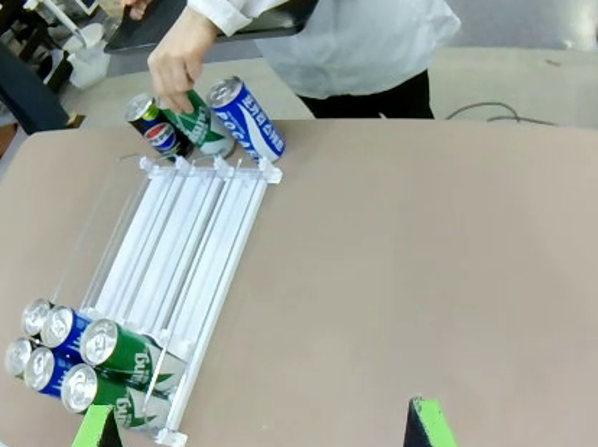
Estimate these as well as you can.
Range to the spot at (354, 280)? Round it. Answer in a sentence.
The spot at (354, 280) sits about 59cm away.
in the picture how much farther away the spot at (444, 117) is than the spot at (200, 297)
Round it. Answer in a sentence.
It's 112cm deeper.
Check whether the distance from the camera to the green can at (195, 121) exceeds 90cm.
no
How far are the spot at (354, 280) and the green can at (195, 121) from each other? Round it. Tell me briefly.
31cm
For the spot at (26, 255) and the spot at (51, 329), whose distance to the camera is larger? Answer in a sentence.
The spot at (26, 255) is further away.
In three-dimensional space, how far apart are the spot at (26, 255) and the spot at (444, 117)? Round it. Tell me briefly.
Around 142cm.
